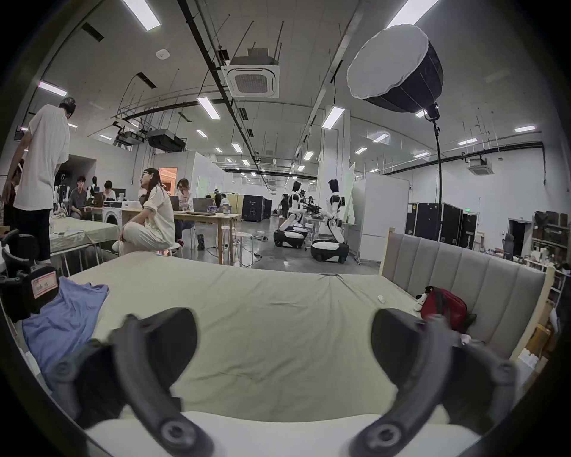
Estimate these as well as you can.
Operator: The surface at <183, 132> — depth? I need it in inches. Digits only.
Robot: 233.5
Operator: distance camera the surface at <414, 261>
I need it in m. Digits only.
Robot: 0.814
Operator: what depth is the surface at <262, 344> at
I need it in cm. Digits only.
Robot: 45.3
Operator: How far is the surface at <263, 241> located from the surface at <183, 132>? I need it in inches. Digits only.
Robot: 252.7
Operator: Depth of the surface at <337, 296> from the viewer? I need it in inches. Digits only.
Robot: 32.2
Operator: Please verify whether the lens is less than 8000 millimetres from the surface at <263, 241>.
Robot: yes
